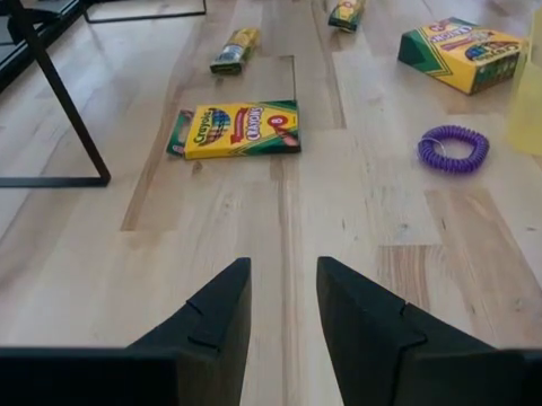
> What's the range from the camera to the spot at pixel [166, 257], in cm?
24.1 cm
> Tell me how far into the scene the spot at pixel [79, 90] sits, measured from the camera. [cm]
42.0 cm
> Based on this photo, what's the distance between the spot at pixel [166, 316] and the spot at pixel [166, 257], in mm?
43 mm
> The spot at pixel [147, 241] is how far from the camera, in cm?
25.1 cm
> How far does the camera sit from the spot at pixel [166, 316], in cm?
21.1 cm
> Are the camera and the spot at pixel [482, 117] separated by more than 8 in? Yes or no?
yes
